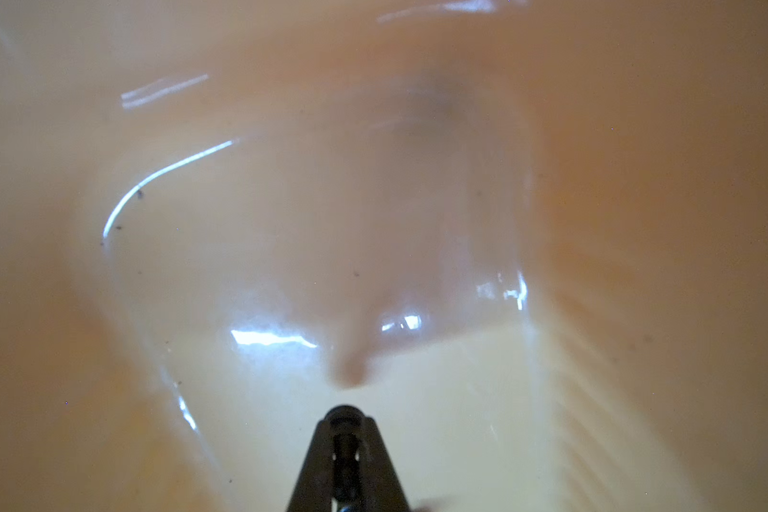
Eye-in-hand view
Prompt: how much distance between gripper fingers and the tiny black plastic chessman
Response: ~0.5 inches

